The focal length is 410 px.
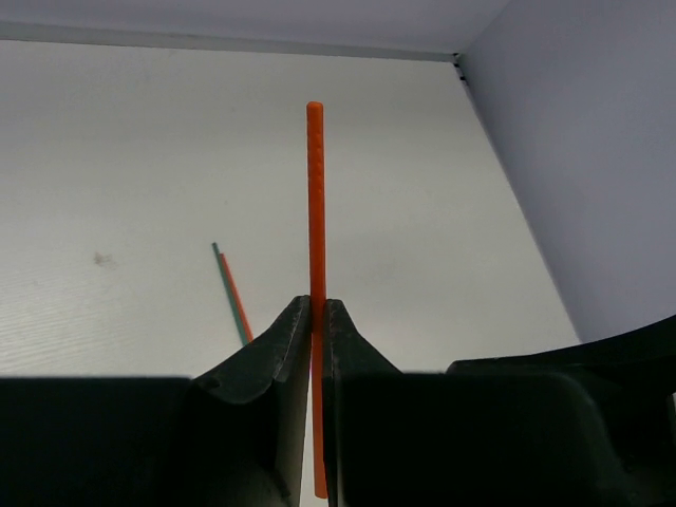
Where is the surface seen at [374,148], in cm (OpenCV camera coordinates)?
(5.8, -15.9, 59.1)

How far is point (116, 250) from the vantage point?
0.404 m

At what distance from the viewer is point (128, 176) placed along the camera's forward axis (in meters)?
0.433

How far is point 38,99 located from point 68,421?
1.681ft

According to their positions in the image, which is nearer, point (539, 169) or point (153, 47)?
point (153, 47)

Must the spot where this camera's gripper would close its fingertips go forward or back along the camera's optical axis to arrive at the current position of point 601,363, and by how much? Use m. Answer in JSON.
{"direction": "forward", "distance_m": 0.021}

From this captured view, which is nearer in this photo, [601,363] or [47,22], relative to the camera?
[601,363]

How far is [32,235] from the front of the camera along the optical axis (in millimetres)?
378

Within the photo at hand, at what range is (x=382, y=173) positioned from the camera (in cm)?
58.2

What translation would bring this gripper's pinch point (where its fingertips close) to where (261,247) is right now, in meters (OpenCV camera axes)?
(-0.076, -0.031, 0.319)

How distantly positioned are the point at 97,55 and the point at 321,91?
279mm

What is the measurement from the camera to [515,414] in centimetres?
3.2

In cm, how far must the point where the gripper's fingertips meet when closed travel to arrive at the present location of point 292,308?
2.1

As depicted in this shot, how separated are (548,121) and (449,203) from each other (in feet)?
0.747

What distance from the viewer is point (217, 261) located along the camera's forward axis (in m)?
0.442

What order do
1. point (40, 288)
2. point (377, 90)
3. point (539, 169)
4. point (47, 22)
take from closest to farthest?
point (40, 288) < point (47, 22) < point (377, 90) < point (539, 169)

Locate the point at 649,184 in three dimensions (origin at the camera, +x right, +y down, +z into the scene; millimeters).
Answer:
(436, -104, 564)

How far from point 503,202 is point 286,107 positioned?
0.377 meters

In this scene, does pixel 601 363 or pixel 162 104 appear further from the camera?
pixel 162 104

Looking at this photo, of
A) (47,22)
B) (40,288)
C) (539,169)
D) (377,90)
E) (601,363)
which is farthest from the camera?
(539,169)

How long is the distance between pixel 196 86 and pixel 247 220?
0.606 ft

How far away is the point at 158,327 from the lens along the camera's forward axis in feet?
1.304

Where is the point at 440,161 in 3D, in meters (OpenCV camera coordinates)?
(0.166, -0.153, 0.640)

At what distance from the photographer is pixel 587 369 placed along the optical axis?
6.85 inches

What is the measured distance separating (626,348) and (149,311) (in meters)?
0.378

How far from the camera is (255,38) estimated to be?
1.873 feet

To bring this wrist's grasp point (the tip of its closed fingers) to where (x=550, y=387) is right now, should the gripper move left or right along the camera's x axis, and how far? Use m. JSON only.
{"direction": "right", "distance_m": 0.023}
